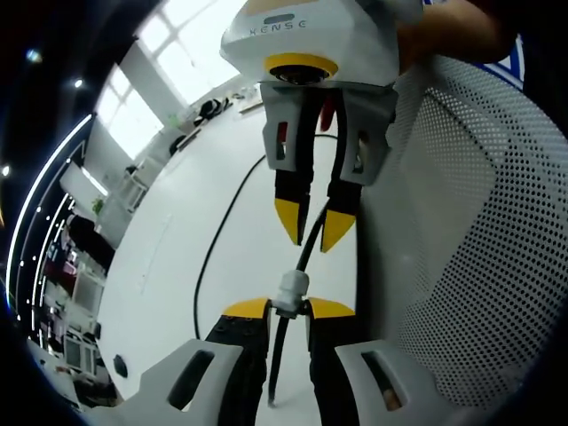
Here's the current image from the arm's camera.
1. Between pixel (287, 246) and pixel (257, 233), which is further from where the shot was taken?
Pixel (257, 233).
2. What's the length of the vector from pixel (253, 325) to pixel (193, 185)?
25.0 inches.
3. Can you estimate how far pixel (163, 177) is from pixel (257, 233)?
35.8 inches.
